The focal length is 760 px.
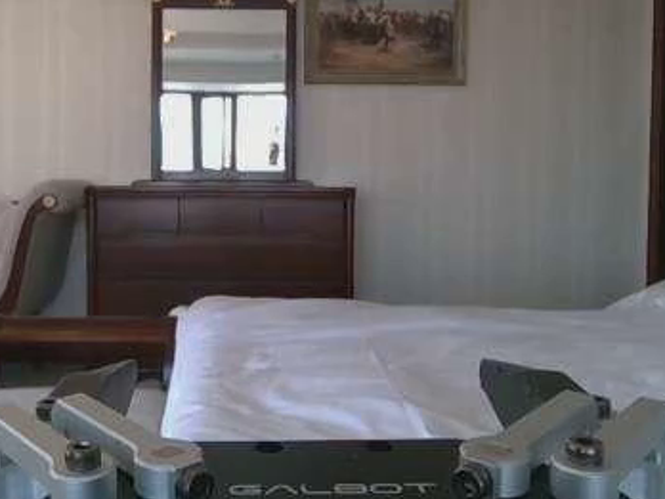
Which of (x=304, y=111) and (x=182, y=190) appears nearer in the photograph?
(x=182, y=190)

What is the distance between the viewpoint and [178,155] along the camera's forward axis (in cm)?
358.3

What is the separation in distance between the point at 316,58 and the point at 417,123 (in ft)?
1.954

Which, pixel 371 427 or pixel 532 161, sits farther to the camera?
pixel 532 161

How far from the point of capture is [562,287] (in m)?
3.920

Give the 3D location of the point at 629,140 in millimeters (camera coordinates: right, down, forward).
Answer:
(1488, -554, 3890)

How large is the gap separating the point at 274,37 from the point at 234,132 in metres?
0.501

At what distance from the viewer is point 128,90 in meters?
3.565

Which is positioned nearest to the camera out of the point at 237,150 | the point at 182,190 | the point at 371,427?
the point at 371,427

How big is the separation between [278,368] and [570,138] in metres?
3.050

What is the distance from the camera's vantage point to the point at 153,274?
3.177m

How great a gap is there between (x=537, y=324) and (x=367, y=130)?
2293 mm

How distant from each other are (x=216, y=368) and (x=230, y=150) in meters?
2.527

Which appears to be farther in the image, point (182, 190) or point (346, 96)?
point (346, 96)

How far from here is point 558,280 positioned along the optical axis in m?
3.915

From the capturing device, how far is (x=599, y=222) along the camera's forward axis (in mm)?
3911

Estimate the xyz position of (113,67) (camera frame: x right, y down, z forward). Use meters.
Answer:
(-1.064, -0.883, 3.546)

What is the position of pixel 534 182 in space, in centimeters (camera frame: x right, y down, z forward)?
(100.2, -34.0, 385.4)

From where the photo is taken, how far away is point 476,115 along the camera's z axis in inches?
149.12

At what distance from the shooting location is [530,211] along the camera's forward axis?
3865 mm

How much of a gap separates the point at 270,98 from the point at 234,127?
225mm

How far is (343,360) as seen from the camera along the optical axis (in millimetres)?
1206

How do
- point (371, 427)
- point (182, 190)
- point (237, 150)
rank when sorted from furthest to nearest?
point (237, 150)
point (182, 190)
point (371, 427)
